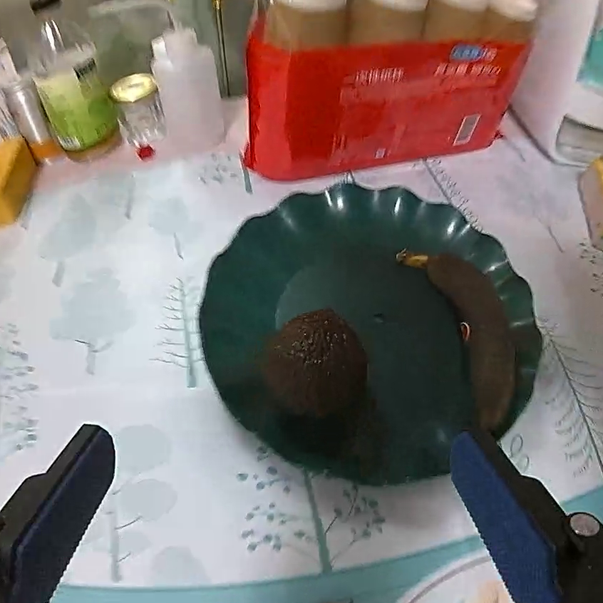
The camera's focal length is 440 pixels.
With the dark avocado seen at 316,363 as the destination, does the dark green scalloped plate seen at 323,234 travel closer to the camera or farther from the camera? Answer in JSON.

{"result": "closer"}

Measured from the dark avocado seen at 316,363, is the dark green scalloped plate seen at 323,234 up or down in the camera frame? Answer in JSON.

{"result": "up"}

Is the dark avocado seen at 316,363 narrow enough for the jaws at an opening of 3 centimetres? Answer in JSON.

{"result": false}

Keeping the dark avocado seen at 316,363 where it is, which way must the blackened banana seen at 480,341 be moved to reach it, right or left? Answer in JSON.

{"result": "left"}

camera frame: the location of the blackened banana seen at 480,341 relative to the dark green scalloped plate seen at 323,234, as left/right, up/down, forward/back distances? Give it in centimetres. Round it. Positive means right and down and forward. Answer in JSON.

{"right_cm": 9, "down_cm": 8, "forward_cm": -8}

